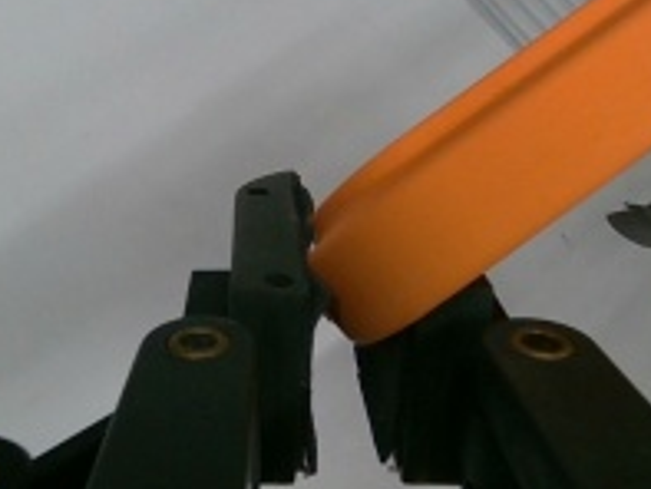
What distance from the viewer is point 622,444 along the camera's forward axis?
0.063 metres

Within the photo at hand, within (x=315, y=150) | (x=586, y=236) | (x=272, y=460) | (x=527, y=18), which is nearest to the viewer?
(x=272, y=460)

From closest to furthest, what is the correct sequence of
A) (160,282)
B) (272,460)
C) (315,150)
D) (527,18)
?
(272,460), (160,282), (315,150), (527,18)

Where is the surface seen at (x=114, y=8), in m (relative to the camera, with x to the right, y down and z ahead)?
(-0.080, -0.089, 0.264)

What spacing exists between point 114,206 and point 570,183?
0.610 ft

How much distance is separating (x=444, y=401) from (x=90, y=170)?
0.190 metres

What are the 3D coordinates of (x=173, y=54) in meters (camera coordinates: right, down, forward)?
(-0.057, -0.071, 0.266)

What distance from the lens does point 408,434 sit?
0.294 ft

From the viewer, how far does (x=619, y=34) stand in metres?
0.088

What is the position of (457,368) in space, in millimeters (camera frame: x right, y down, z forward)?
(16, 15, 87)

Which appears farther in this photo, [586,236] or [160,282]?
[586,236]

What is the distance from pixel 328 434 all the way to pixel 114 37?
162 millimetres

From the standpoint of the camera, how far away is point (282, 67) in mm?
276

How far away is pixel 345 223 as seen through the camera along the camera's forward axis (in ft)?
0.307

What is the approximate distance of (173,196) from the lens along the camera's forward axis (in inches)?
9.87

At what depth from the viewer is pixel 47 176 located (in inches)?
9.47

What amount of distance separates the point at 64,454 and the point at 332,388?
0.597ft

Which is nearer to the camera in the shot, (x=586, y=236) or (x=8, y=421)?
(x=8, y=421)

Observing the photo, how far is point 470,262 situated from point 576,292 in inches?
8.25

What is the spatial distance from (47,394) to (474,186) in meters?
0.178

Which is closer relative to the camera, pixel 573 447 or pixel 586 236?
pixel 573 447

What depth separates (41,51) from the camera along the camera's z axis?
25.2 cm

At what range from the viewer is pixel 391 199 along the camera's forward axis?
91 mm
